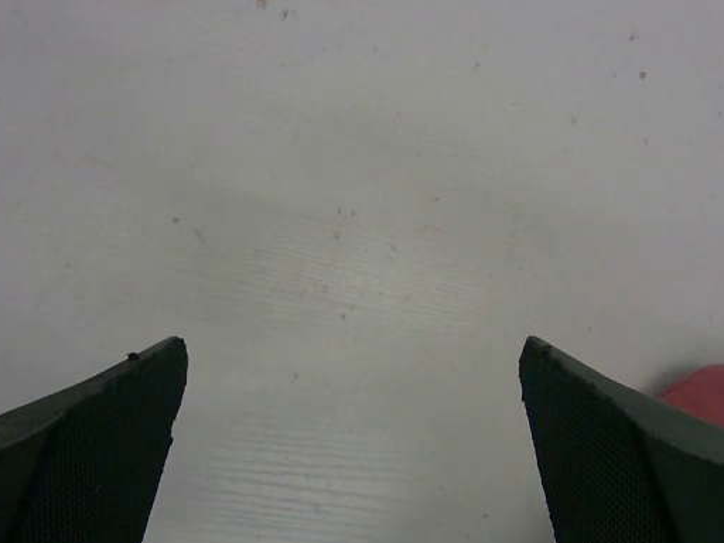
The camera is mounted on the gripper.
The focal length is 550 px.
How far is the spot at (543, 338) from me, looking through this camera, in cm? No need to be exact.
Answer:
34 cm
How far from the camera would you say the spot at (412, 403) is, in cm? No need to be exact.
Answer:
31 cm
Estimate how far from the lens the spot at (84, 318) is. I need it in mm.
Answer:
270 mm
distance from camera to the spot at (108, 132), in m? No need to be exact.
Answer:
0.28 m
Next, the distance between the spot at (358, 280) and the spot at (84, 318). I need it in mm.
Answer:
140 mm
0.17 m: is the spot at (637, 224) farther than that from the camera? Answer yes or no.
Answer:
yes
